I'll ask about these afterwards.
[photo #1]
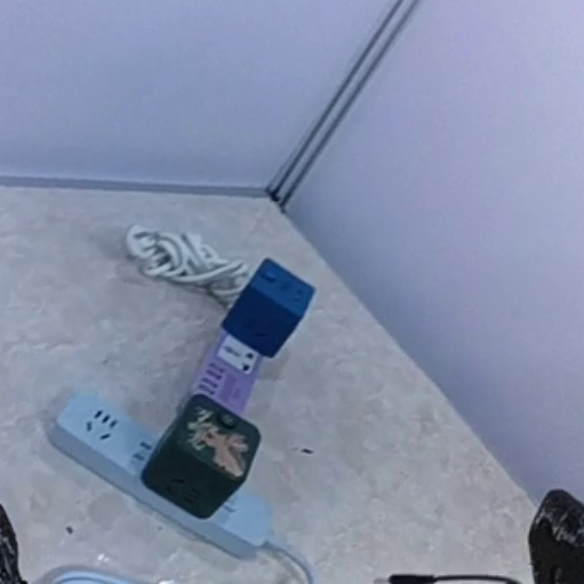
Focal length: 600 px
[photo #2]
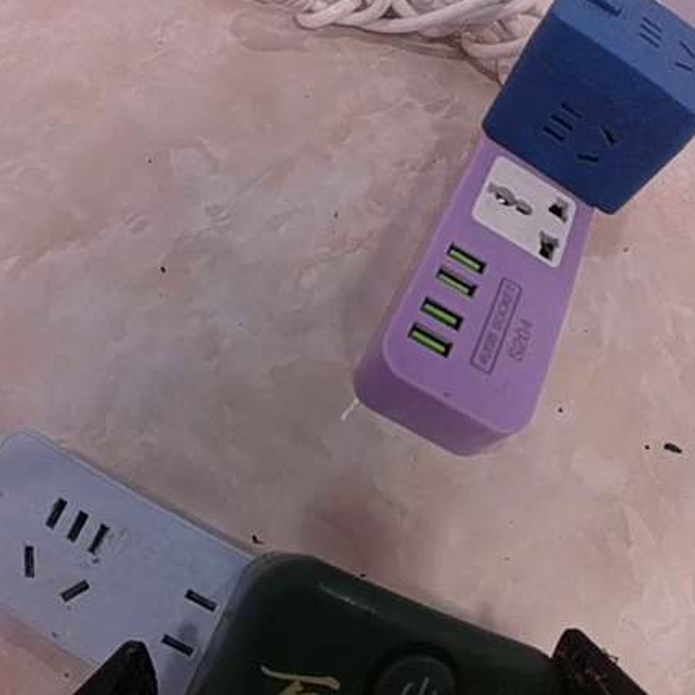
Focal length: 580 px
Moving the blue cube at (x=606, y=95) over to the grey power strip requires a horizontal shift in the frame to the left.
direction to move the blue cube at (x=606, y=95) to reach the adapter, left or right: left
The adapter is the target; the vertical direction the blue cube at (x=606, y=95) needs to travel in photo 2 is down.
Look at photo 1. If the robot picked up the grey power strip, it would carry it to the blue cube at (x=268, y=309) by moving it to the right in the frame.
